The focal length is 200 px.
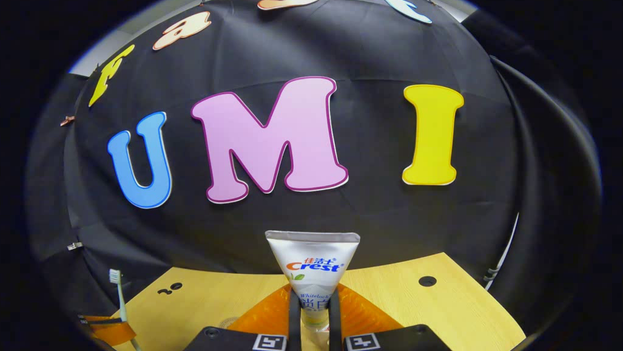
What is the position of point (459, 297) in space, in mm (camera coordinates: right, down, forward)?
(390, 340, 298)

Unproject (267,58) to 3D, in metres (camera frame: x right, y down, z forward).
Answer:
(-0.108, -0.333, 0.396)

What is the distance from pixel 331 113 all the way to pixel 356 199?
0.811ft

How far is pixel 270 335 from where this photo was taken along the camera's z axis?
0.177 feet

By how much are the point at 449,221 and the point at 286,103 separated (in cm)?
60.2

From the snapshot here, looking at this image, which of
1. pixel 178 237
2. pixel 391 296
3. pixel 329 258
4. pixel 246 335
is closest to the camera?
pixel 246 335

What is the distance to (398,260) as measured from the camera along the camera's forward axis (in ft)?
1.785

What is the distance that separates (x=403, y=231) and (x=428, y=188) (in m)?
0.160

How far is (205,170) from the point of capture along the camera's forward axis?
0.451 m

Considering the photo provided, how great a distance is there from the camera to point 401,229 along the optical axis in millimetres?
507

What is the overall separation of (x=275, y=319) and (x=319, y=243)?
0.052 meters

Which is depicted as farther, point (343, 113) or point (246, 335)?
point (343, 113)

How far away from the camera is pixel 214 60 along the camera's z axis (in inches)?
15.35

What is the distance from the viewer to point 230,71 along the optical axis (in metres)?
0.401

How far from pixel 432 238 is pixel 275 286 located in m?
0.543

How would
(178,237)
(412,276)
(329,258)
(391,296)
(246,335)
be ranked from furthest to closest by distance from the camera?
(178,237)
(412,276)
(391,296)
(329,258)
(246,335)

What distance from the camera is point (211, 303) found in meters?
0.425

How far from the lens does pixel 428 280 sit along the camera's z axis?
0.420m

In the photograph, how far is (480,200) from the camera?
44.2cm

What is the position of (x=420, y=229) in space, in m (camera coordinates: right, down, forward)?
(0.331, 0.175, 0.504)

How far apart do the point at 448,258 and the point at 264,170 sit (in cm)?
66.8

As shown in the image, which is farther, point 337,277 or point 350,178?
point 350,178

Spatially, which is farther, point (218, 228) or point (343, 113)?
point (218, 228)
